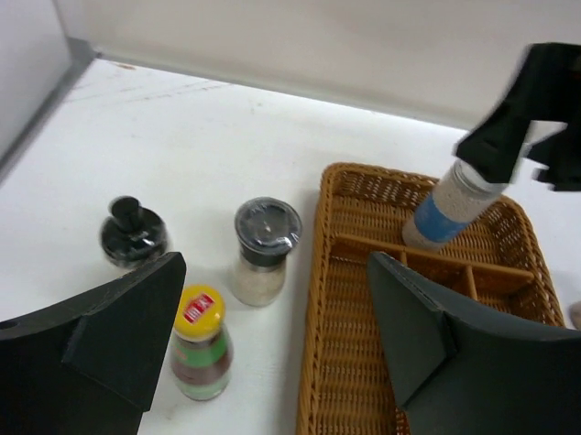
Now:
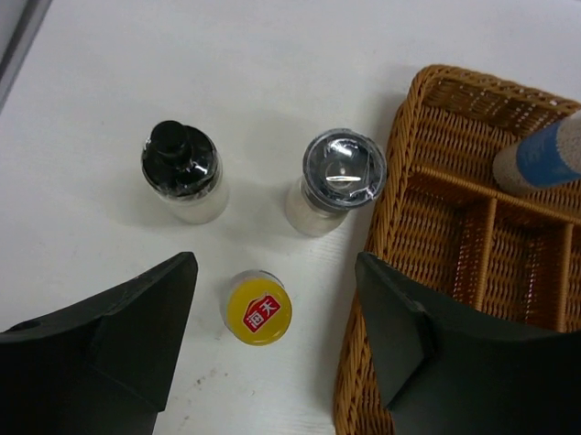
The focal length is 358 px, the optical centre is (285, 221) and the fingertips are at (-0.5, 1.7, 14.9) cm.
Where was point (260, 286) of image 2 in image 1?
[196, 289]
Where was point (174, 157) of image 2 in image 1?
[128, 227]
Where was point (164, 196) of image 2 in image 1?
[117, 264]
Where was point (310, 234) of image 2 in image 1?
[255, 305]
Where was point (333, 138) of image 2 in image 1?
[256, 203]
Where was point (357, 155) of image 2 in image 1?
[278, 215]
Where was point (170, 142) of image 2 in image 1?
[126, 210]
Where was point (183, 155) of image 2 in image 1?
[136, 225]
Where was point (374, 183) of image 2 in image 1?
[293, 232]
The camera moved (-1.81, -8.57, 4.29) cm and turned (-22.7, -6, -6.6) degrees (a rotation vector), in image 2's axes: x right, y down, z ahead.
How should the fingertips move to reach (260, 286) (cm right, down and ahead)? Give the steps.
Same point in image 1: (196, 289)
Lens distortion: small
Corrected for the turn = (196, 289) rotated by (22.7, 6, 6.6) degrees = (236, 137)
Parallax in y = 137 − 286 = -149 px
Pixels from centre = 137 − 221 = -84 px
Depth = (focal length × move down − pixels from centre × move ahead) ÷ parallax = (358 × (-8.57) − (-84) × 4.29) ÷ (-149) = (-3068.06 − (-360.36)) ÷ (-149) = -2707.7 ÷ (-149) = 18.2 cm
Right of the camera = (x − centre x) × depth ÷ focal length = (260 − 285) × 18.2 ÷ 358 = -1.3 cm
Down from the camera = (y − centre y) × depth ÷ focal length = (286 − 221) × 18.2 ÷ 358 = 3.3 cm
Offset = (right, down, depth) − fingertips = (-1.3, 3.3, 18.2) − (-0.5, 1.7, 14.9) = (-0.8, 1.6, 3.3) cm
If I closed now, would that point be between the fingertips? no
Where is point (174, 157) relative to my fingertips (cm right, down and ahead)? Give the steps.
Same point in image 1: (128, 227)
Lens distortion: small
Corrected for the turn = (128, 227) rotated by (22.7, 6, 6.6) degrees = (169, 64)
Parallax in y = 64 − 157 = -93 px
Pixels from centre = 64 − 221 = -157 px
Depth = (focal length × move down − pixels from centre × move ahead) ÷ parallax = (358 × (-8.57) − (-157) × 4.29) ÷ (-93) = (-3068.06 − (-673.53)) ÷ (-93) = -2394.53 ÷ (-93) = 25.7 cm
Right of the camera = (x − centre x) × depth ÷ focal length = (174 − 285) × 25.7 ÷ 358 = -8.0 cm
Down from the camera = (y − centre y) × depth ÷ focal length = (157 − 221) × 25.7 ÷ 358 = -4.6 cm
Offset = (right, down, depth) − fingertips = (-8.0, -4.6, 25.7) − (-0.5, 1.7, 14.9) = (-7.5, -6.3, 10.8) cm
If I closed now, would that point be between the fingertips? no
